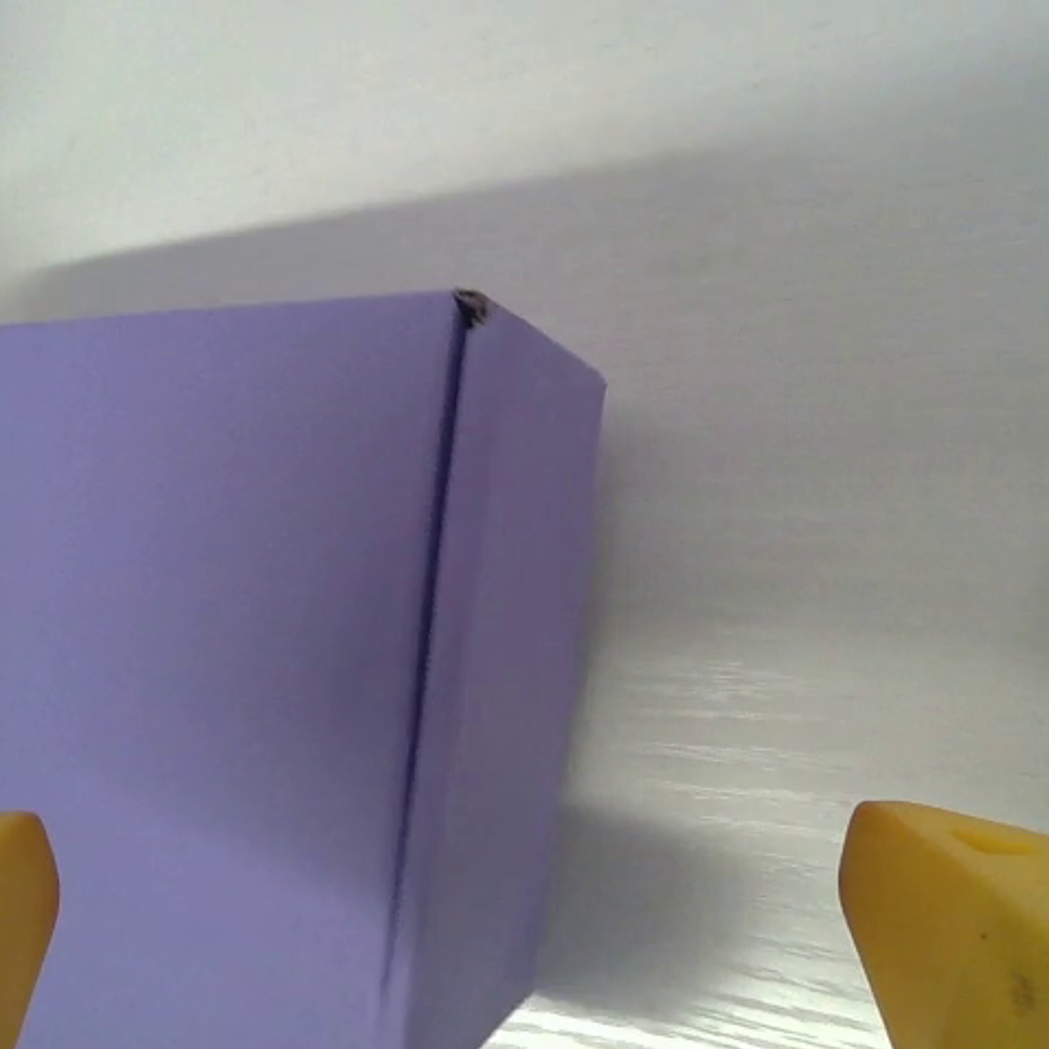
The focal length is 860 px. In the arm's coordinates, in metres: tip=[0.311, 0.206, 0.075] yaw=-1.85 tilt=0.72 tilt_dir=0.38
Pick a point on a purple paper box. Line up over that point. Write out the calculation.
Purple paper box: at (172, 661)
Going straight down, the gripper lands at: (609, 761)
Offset right in the picture ≈ -0.051 m
Offset up in the picture ≈ 0.019 m
Picture right, in the arm's axes = (cos(yaw), sin(yaw)) = (cos(-1.85), sin(-1.85)) = (-0.276, -0.961)
Picture up, in the arm's axes = (-sin(yaw), cos(yaw)) = (0.961, -0.276)
Move = offset right × picture right + offset up × picture up = -0.051 × (-0.276, -0.961) + 0.019 × (0.961, -0.276) = (0.032, 0.044) m
Target = tip + move = (0.311, 0.206) + (0.032, 0.044) = (0.343, 0.250) m
Length of the move = √(0.032² + 0.044²) = 0.054 m
Lined up already (within 0.02 m)? 0.054 ≥ 0.02, so no
